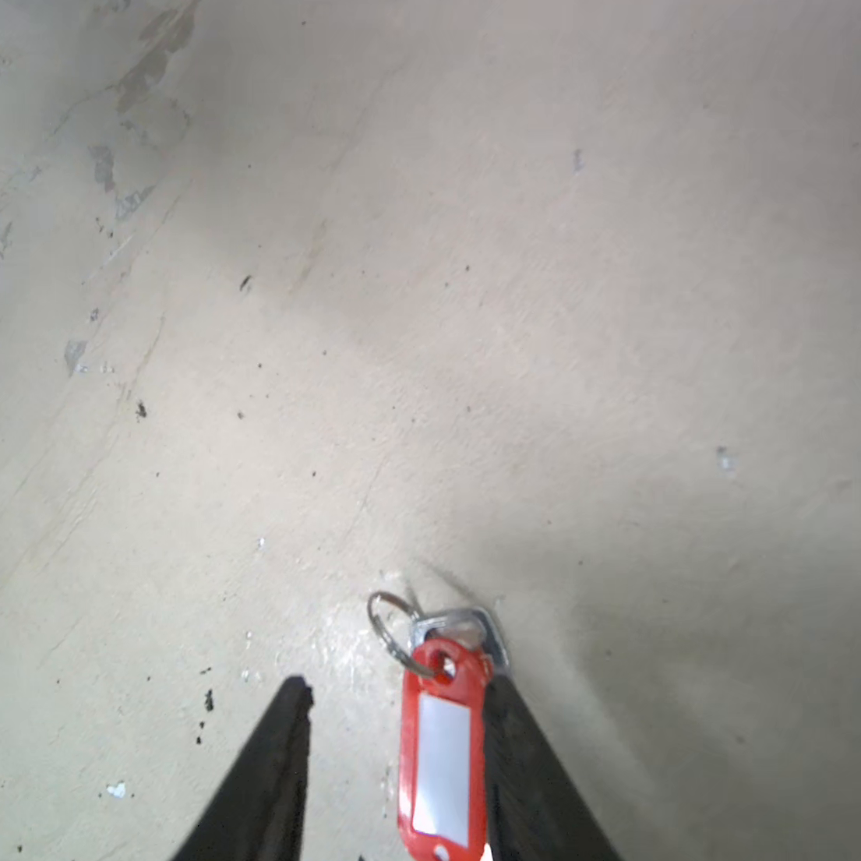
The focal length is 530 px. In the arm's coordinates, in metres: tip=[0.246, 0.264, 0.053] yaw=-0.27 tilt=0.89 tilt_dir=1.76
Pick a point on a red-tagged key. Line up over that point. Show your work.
Red-tagged key: pixel (442, 764)
Going straight down, the gripper lands at: (443, 695)
Gap right in the picture ≈ -0.001 m
Gap up in the picture ≈ -0.012 m
Picture right, in the arm's axes = (cos(yaw), sin(yaw)) = (cos(-0.27), sin(-0.27)) = (0.964, -0.267)
Picture up, in the arm's axes = (-sin(yaw), cos(yaw)) = (0.267, 0.964)
Move = gap right · picture right + gap up · picture up = -0.001 · (0.964, -0.267) + (-0.012) · (0.267, 0.964) = (-0.004, -0.011) m
Target = tip + move = (0.246, 0.264) + (-0.004, -0.011) = (0.242, 0.253) m
Distance to move = √((-0.004)² + (-0.011)²) = 0.012 m
Lined up to begin with (within 0.02 m)? 0.012 < 0.02, so yes
